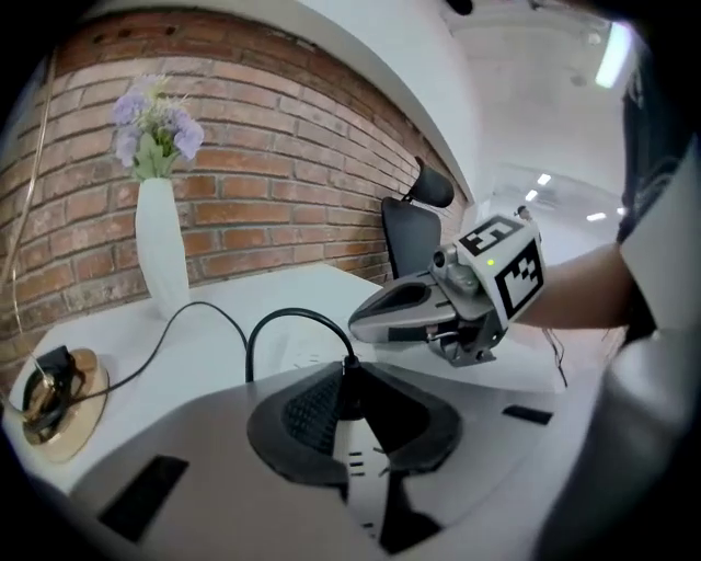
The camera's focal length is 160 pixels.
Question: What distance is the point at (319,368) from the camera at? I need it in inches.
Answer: The camera is separated from the point at (319,368) by 3.6 inches.

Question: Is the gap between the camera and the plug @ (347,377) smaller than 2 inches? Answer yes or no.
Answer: No.

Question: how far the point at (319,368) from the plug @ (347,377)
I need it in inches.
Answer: The distance separating the point at (319,368) and the plug @ (347,377) is roughly 0.9 inches.

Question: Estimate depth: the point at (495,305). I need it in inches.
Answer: Relative to the camera, the point at (495,305) sits at a depth of 4.0 inches.

